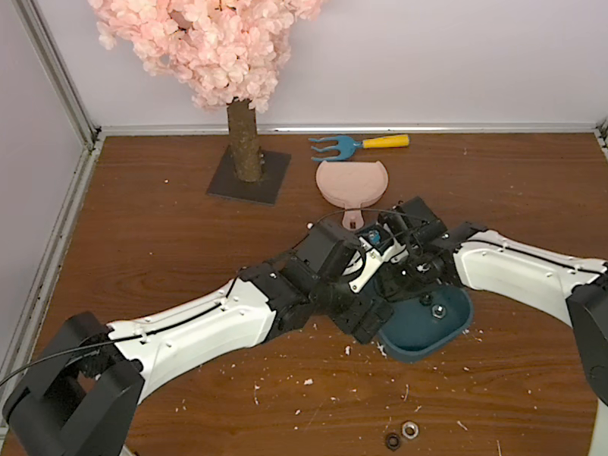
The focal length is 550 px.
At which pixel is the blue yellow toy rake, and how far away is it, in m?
(341, 149), 1.193 m
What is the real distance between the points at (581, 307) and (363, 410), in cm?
46.1
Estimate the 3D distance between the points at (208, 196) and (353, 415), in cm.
51.8
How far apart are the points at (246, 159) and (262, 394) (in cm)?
44.1
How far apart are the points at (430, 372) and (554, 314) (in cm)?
37.0
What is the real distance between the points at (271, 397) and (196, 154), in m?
0.550
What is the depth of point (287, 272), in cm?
67.2
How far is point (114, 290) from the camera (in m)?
0.993
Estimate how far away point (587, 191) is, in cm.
112.6
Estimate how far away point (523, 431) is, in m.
0.829
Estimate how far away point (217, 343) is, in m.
0.550
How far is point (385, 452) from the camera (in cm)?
81.4
